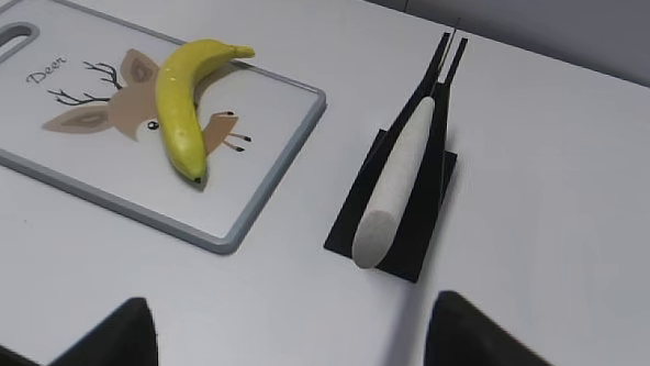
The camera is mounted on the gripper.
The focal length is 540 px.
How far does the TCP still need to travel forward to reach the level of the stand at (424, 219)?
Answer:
31.0 centimeters
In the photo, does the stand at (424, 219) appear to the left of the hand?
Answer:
Nope
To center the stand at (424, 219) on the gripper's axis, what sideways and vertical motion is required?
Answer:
Right: 11.3 centimeters; down: 10.8 centimeters
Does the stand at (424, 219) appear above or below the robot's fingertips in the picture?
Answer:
Above
